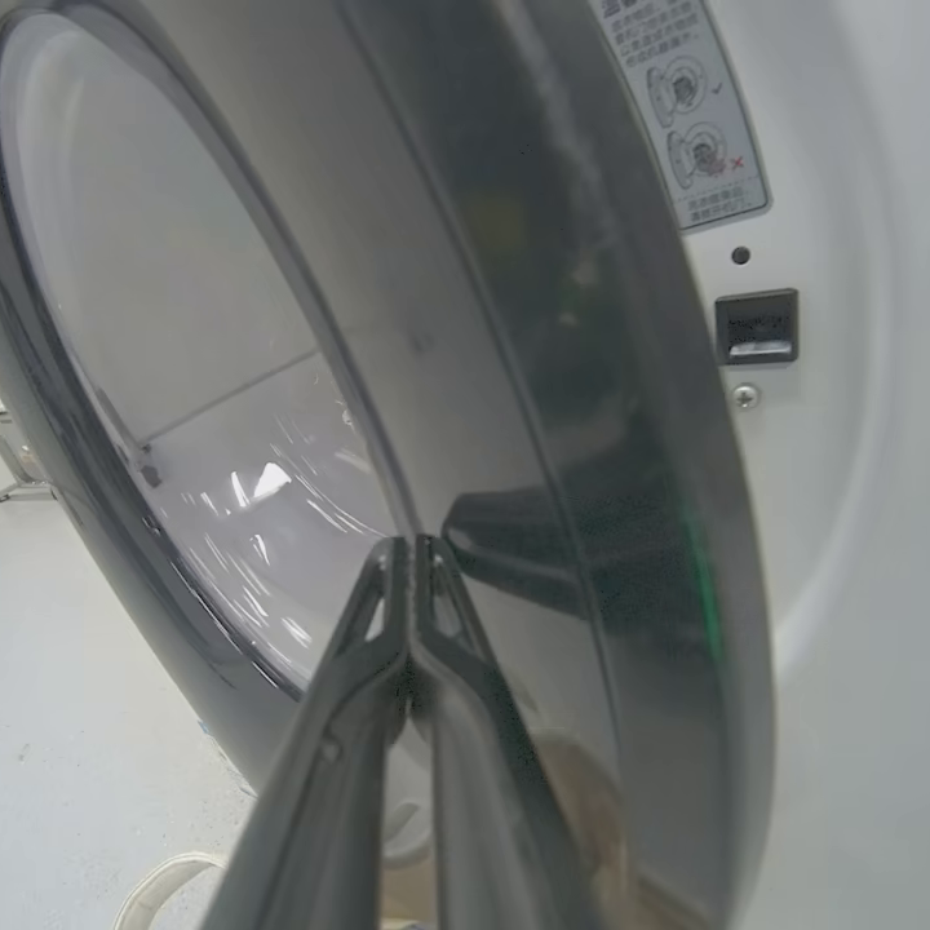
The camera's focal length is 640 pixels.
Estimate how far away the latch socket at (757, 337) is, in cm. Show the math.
True size: about 2.1 cm
Opposite edges: (756, 292), (759, 364)
Apparent size = sqrt((759 - 756)^2 + (364 - 292)^2) = 72 px
Depth = focal length * true size / apparent size = 640 * 2.1 / 72 = 18.7 cm
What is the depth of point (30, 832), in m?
0.769
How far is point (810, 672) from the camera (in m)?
0.212
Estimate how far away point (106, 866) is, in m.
0.694
